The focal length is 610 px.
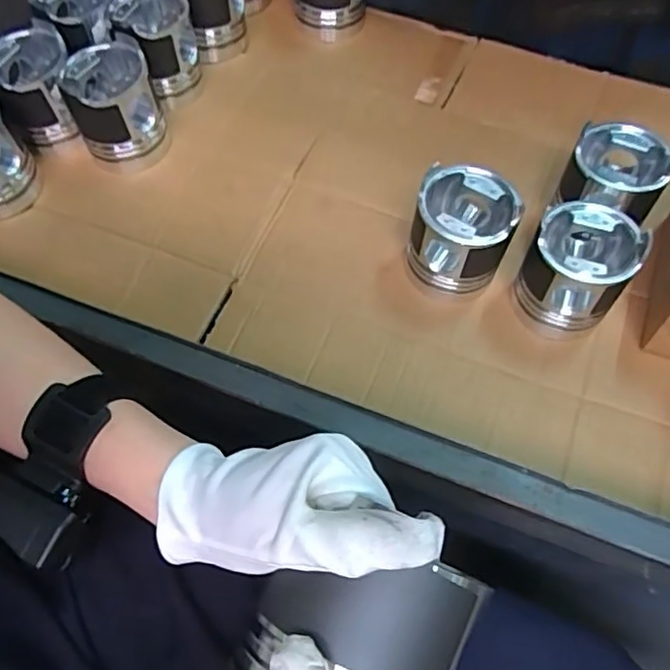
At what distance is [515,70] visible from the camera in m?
0.886

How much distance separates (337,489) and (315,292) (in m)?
0.416

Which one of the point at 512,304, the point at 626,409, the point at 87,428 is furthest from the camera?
the point at 512,304

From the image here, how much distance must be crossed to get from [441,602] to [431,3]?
2.971 ft

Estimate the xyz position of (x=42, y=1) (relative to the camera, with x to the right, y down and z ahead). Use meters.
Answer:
(-0.352, -0.393, 0.780)

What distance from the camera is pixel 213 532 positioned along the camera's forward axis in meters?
0.260

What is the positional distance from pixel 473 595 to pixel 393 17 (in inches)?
35.03

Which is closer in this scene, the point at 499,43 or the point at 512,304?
the point at 512,304

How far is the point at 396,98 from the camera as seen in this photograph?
0.846 m

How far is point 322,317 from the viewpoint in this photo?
649 millimetres

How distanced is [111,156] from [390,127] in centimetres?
34.1

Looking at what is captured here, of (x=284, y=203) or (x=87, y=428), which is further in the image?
(x=284, y=203)

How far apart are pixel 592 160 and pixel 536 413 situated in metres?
0.286

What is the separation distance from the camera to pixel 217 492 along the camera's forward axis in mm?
268

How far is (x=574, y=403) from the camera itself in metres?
0.609

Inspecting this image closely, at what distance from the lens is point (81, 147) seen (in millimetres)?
769

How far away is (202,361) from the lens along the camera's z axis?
369 mm

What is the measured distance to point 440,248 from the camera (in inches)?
24.62

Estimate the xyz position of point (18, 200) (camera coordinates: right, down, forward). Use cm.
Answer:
(-37.7, -15.5, 74.3)

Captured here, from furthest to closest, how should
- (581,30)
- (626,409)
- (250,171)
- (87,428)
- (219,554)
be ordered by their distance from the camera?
(581,30) → (250,171) → (626,409) → (87,428) → (219,554)

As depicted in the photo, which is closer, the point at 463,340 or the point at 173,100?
the point at 463,340

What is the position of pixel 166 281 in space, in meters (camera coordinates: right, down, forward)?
(-0.193, -0.057, 0.704)

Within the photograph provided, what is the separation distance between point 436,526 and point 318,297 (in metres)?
0.445
